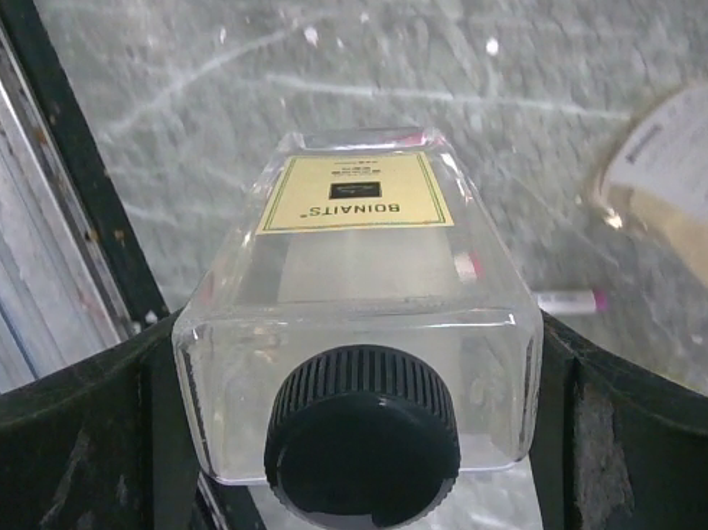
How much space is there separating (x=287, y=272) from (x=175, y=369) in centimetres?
2.9

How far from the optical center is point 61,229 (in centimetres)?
34.1

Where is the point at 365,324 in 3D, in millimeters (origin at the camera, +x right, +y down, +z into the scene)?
(2, 11, 104)

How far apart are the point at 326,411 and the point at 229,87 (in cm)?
25.0

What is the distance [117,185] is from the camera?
1.078 feet

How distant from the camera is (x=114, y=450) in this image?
83 millimetres

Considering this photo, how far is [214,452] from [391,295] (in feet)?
0.156

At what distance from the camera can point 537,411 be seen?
0.399 feet

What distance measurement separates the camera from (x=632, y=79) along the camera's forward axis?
28.8 centimetres

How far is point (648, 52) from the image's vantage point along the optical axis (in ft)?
0.928

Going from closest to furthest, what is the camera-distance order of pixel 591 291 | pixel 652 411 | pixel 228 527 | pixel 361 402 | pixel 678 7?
pixel 652 411 < pixel 361 402 < pixel 678 7 < pixel 591 291 < pixel 228 527

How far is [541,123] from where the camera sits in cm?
29.9

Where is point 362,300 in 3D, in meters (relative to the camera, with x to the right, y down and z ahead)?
(0.002, 0.007, 0.109)

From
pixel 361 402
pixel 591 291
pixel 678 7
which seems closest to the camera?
pixel 361 402

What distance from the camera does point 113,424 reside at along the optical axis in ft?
0.270

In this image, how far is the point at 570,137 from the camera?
0.300m

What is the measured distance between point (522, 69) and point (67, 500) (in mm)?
284

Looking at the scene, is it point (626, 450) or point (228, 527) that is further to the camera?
point (228, 527)

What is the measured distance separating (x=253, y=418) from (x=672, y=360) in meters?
0.315

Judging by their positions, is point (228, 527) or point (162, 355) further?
point (228, 527)

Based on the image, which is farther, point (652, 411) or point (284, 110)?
point (284, 110)

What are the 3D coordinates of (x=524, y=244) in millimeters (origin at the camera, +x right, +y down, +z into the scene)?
(98, -12, 321)

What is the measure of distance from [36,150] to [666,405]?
0.348 metres
